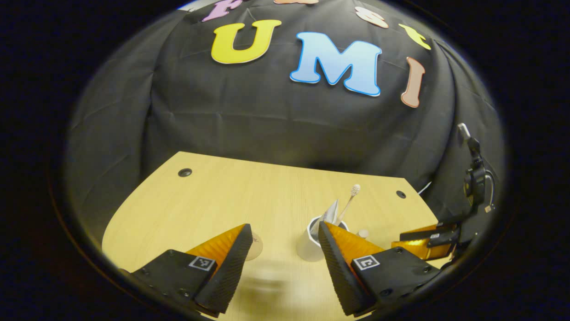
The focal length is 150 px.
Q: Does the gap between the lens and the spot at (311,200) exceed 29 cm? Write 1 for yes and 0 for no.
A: 1
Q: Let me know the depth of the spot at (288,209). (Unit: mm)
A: 424 mm.
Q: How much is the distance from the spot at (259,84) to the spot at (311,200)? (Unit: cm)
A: 59.8 cm.
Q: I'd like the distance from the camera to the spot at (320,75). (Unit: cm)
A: 53.0 cm.
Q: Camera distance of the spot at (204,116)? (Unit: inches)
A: 26.1 in.
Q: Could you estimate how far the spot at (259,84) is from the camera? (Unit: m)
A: 0.582 m.
